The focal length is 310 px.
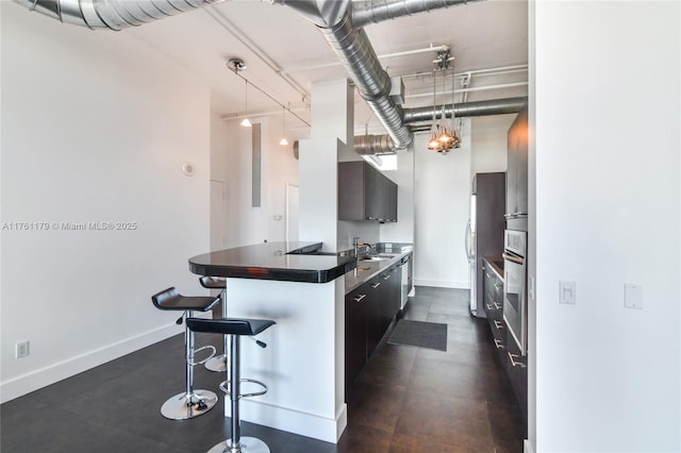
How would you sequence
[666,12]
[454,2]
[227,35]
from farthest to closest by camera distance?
[227,35] > [454,2] > [666,12]

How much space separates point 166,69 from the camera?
12.5ft

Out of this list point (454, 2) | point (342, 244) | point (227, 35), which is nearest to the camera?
point (454, 2)

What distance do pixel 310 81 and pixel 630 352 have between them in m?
4.33

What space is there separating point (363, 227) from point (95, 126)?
367 cm

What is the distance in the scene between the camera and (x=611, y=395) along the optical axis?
1531 millimetres

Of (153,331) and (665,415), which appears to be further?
(153,331)

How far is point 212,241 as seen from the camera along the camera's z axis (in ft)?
19.6

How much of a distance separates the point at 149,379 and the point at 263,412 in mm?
1391

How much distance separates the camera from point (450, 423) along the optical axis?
7.16 ft

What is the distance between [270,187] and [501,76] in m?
4.41

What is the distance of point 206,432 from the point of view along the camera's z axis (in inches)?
82.4

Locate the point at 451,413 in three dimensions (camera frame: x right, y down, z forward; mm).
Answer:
(829, 1393, 2305)

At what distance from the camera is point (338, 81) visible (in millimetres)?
4258

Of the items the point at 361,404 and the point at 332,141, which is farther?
the point at 332,141

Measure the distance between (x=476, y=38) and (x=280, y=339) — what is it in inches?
143

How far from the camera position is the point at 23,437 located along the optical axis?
2.04m

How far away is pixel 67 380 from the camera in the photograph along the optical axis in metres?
2.79

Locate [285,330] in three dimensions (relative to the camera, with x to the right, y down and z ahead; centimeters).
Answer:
(-37, 70, 208)

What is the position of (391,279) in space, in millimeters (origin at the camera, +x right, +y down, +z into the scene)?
(626, 652, 3828)

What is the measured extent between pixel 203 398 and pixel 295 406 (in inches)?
34.9

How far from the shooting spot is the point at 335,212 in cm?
387

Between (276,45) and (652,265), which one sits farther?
(276,45)
